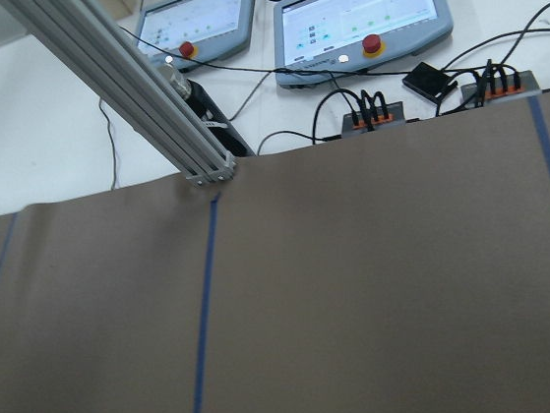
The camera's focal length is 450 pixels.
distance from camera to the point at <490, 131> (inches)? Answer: 19.9 in
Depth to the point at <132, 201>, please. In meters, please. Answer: 0.683 m
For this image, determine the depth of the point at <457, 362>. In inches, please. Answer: 16.4 in
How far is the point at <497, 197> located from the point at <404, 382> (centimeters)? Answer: 21.0 cm
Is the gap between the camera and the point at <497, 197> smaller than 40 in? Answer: Yes
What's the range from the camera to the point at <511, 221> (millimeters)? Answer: 453 mm
